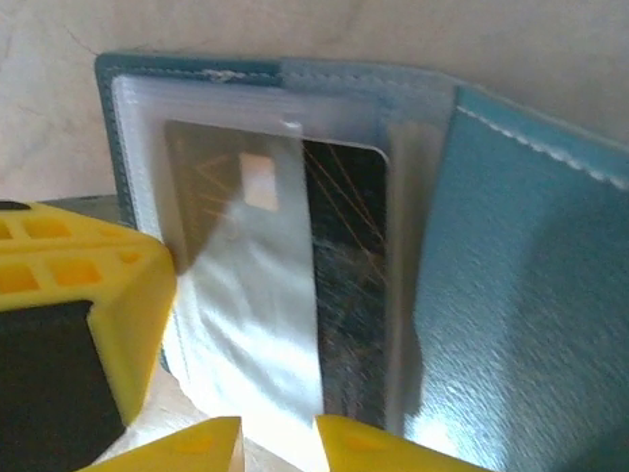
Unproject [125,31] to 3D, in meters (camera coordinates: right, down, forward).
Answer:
(-0.046, -0.050, 0.126)

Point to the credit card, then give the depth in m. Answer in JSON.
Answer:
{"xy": [348, 269], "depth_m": 0.104}

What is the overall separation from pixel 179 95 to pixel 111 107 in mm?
30

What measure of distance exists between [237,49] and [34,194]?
116mm

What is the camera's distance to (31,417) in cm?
9.5

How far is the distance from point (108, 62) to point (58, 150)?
0.047 m

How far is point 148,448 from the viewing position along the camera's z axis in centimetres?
7.5

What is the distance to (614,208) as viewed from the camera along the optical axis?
2.65 inches

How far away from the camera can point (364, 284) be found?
0.338 ft

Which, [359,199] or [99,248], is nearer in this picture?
[359,199]

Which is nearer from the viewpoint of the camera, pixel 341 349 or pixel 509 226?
pixel 509 226

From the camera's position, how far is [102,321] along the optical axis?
0.097m

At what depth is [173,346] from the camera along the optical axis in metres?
0.153

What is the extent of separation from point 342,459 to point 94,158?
12.1cm

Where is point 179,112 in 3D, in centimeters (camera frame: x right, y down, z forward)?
(-3.0, -2.7, 11.5)

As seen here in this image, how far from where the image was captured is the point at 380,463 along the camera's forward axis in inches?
2.86

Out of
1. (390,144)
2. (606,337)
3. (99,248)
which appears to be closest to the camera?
(606,337)

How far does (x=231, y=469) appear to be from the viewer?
76mm
